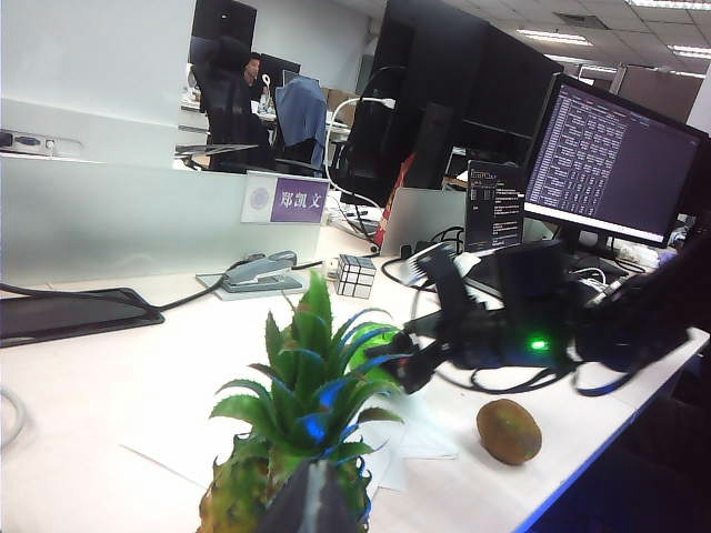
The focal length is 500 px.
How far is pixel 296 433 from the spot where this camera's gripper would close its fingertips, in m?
0.17

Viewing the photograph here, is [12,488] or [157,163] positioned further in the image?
[157,163]

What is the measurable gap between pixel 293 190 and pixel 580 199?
0.94 m

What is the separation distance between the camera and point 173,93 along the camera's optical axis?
2.697 feet

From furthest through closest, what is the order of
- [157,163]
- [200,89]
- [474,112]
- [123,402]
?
[200,89] → [474,112] → [157,163] → [123,402]

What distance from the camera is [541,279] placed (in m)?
0.44

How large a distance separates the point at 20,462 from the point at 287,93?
11.205ft

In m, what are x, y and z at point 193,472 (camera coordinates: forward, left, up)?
(0.419, 0.142, -0.169)

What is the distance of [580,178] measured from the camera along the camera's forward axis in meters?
1.43

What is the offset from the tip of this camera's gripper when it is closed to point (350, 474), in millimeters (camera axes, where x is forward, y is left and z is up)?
(189, -1, -78)

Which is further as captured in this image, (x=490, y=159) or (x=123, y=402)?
(x=490, y=159)

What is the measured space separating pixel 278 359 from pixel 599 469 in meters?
0.97

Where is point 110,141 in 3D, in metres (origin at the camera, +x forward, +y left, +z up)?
(0.785, 0.394, 0.196)

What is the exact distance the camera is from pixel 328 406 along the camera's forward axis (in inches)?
10.05

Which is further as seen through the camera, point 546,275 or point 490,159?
point 490,159

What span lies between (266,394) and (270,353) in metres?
0.02

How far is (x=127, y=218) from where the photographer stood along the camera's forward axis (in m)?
0.72

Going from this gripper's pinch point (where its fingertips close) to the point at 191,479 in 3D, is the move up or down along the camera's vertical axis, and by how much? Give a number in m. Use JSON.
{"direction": "down", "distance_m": 0.133}

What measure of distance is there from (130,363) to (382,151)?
2.879 ft

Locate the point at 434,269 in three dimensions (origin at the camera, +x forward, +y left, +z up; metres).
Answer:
(0.509, -0.071, -0.001)

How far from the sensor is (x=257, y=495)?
0.876ft

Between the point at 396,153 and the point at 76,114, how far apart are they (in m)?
0.74

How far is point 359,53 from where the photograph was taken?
5862 mm

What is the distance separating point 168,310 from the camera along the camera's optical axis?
2.213ft

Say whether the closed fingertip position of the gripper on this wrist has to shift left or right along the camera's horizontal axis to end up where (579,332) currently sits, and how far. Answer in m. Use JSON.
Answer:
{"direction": "right", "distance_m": 0.192}

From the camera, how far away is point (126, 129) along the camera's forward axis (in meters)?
0.79

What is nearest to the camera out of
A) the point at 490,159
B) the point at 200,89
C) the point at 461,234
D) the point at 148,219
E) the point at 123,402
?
the point at 123,402
